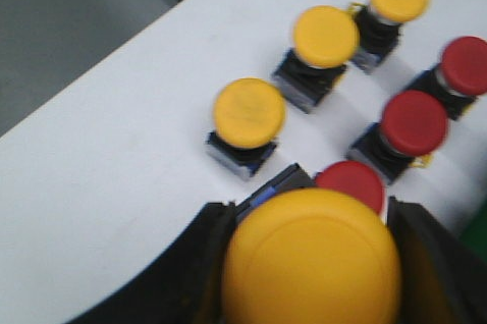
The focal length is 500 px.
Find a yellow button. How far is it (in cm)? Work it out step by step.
Location: (310, 285)
Edges: (222, 286), (399, 286)
Span in the image = 399 − 222 = 177 px
Real span ≈ 3.7 cm
Distance = focal length × real span ÷ span in the image = 500 × 3.7 ÷ 177 = 10.5 cm
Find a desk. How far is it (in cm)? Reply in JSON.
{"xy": [104, 155], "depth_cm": 30.7}
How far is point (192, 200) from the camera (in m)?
0.308
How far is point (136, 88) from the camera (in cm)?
32.4
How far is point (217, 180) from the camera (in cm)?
31.5
